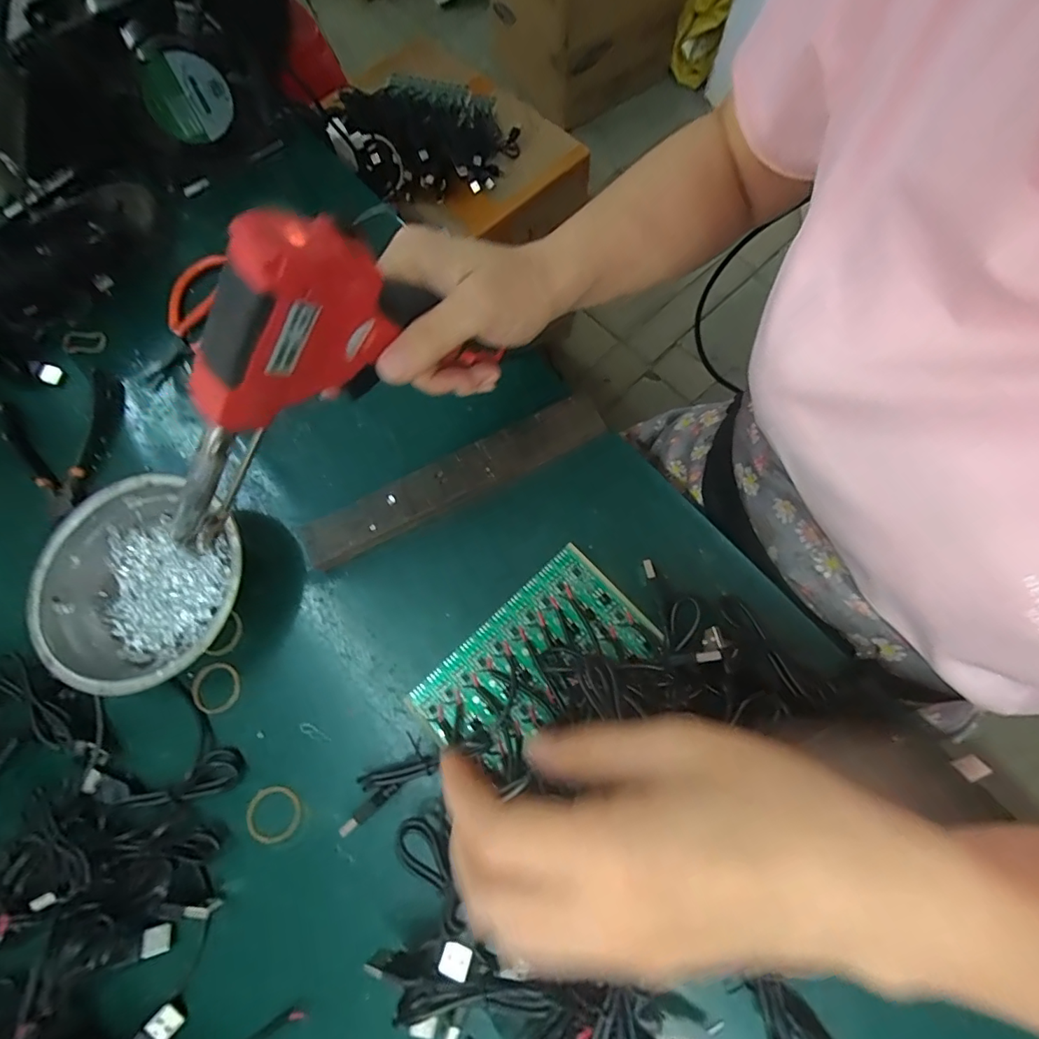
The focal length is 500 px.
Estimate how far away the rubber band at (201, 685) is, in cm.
31.3
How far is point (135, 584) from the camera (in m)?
0.289
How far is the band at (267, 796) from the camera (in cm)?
29.1
